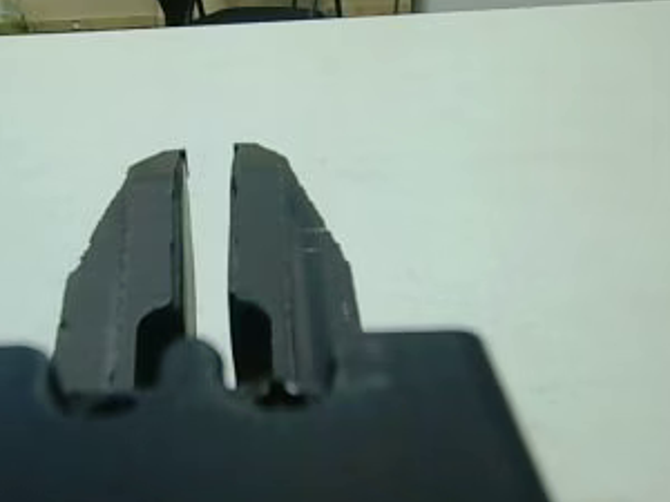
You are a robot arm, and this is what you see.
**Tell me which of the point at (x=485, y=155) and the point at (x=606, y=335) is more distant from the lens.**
point at (x=485, y=155)

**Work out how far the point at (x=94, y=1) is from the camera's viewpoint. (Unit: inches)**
100.2

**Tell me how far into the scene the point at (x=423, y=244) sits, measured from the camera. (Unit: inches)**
11.0

